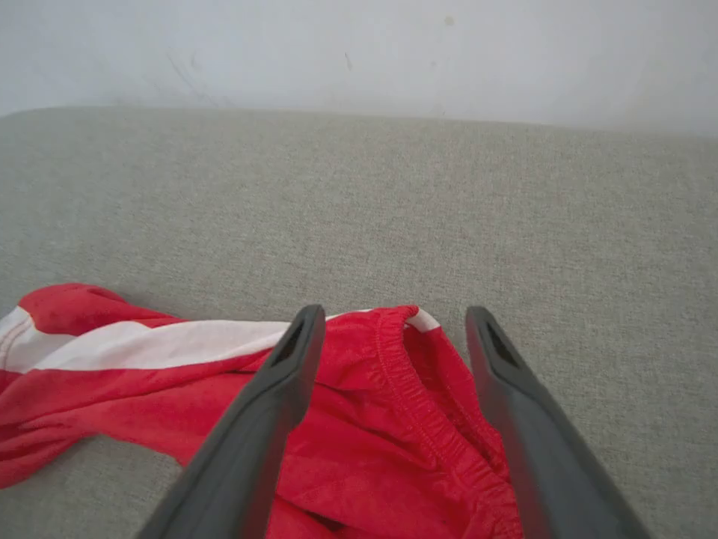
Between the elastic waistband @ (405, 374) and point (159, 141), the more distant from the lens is point (159, 141).
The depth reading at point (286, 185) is 322 mm.
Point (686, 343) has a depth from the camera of 198 mm.
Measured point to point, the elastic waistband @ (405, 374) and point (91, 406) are 172 mm apart.
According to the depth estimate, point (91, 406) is 212 mm from the camera.
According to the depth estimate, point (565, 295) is 225 mm from the camera.
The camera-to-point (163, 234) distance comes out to 306 mm.
